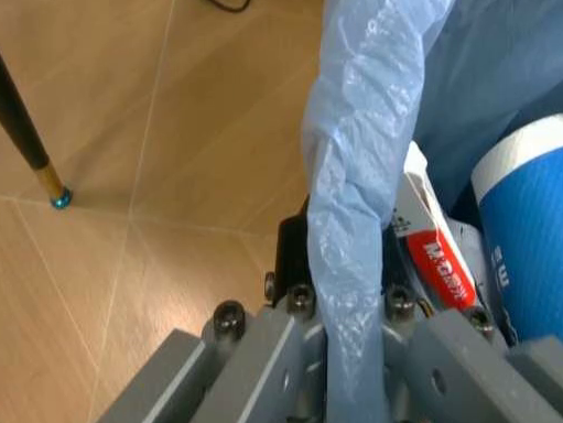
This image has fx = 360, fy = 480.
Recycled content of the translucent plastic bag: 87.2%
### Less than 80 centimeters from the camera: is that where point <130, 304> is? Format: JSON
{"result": true}

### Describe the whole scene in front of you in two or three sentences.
My grey gripper is at the bottom of the view, with a crumpled, translucent bluish plastic bag stretching up from between its jaws. To the right, a red-and-white packet and a blue-and-white cylindrical object sit against a bluish surface. The floor on the left is tan with pale lines, and a thin dark leg with a gold and teal tip stands on it.

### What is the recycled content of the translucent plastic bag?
87.2%

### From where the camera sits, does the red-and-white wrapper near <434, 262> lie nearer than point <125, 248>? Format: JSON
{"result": true}

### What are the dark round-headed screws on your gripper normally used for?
Fastening parts together

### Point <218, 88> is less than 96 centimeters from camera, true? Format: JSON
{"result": true}

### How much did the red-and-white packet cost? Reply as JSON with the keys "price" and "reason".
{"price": null, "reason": "The price can't be told from the photo."}

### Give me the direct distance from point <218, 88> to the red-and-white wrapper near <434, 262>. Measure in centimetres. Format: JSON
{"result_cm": 68.1}

